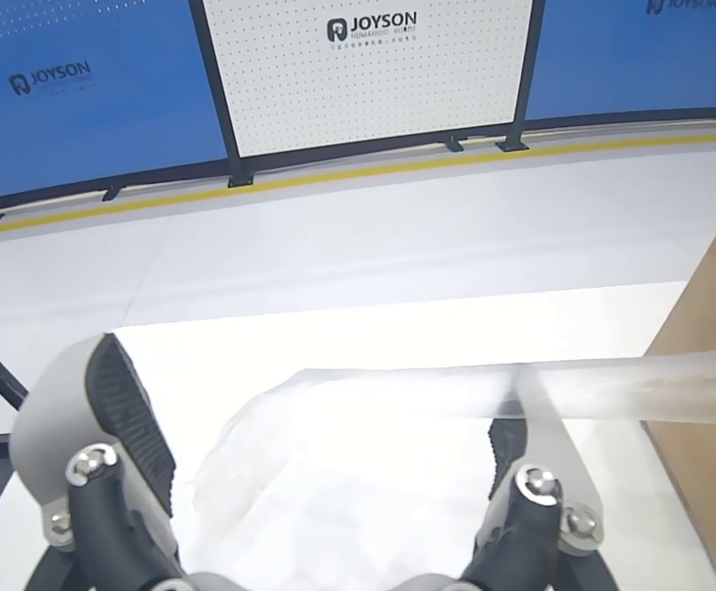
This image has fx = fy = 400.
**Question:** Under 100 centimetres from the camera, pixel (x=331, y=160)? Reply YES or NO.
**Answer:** NO.

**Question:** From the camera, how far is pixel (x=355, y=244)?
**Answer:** 163.4 centimetres.

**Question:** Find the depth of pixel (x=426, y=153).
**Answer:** 231.7 centimetres.

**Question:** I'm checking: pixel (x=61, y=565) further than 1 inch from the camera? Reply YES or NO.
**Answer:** YES.

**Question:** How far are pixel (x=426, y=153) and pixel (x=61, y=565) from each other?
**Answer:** 243.4 centimetres.

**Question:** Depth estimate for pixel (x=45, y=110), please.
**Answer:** 177.2 centimetres.

